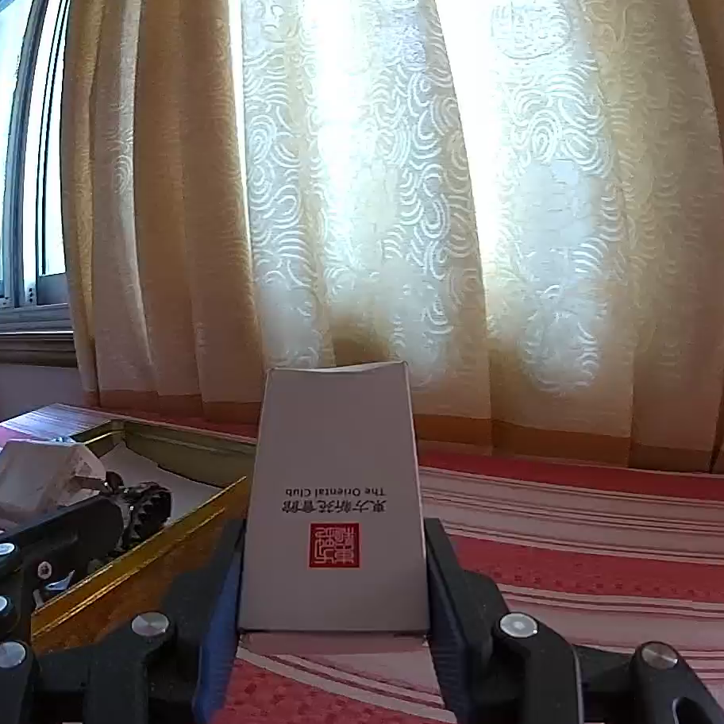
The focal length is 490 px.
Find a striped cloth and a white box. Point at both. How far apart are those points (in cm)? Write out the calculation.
Striped cloth: at (682, 574), depth ≈ 25.8 cm
White box: at (336, 502), depth ≈ 10.9 cm
Difference in the image plane ≈ 26.0 cm
Depth difference = 25.8 - 10.9 = 14.9 cm
Total distance = √(difference in the image plane² + depth difference²) = √(26.0² + 14.9²) = 30.0 cm
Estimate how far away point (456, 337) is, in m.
0.458
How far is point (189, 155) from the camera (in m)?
0.486
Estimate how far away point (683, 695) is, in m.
0.051
